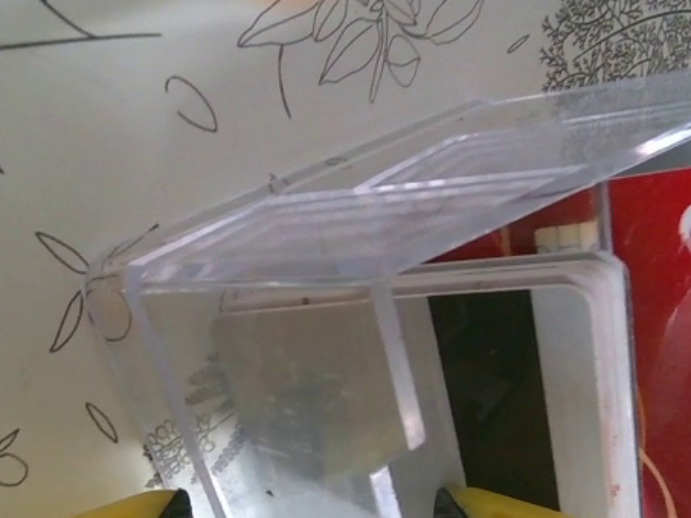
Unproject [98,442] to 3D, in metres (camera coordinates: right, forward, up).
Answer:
(-0.039, 0.089, -0.029)

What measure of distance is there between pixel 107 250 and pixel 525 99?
0.351 feet

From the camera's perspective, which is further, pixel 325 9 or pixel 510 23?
pixel 510 23

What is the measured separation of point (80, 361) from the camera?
3.41 inches

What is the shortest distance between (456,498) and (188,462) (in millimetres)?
46

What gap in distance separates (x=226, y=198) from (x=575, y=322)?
5.8 cm

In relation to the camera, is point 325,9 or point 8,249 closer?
point 8,249

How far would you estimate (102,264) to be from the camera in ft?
0.288

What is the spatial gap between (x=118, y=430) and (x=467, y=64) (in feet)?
0.341

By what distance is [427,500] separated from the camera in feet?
0.300

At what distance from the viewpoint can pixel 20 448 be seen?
8.2 cm

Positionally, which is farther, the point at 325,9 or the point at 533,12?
the point at 533,12

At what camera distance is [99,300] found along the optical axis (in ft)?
0.288

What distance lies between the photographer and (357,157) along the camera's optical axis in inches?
4.62

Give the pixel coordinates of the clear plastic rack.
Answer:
[418, 215]

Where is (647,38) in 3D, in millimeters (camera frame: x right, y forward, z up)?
(88, 184, 64)

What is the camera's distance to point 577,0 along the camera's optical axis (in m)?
0.160

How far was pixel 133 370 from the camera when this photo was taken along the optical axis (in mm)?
92
